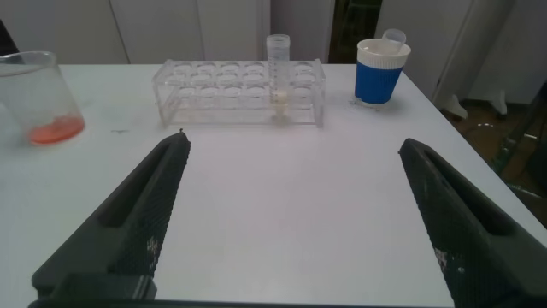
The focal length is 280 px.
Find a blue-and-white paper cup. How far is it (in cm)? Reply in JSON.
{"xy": [379, 67], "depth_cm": 40.7}
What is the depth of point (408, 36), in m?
1.430
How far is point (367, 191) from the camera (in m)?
0.312
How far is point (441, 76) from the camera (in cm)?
149.6
